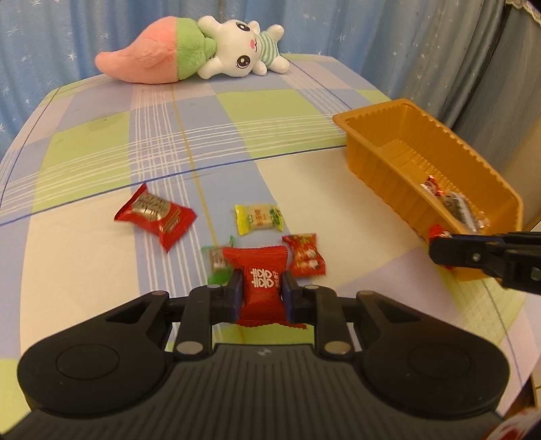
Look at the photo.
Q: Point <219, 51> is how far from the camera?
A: 38.5cm
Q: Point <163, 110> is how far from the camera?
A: 34.9cm
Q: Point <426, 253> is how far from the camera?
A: 24.2cm
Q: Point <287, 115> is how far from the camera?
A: 36.6cm
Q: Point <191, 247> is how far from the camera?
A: 22.1cm
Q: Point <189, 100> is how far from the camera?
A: 37.1cm
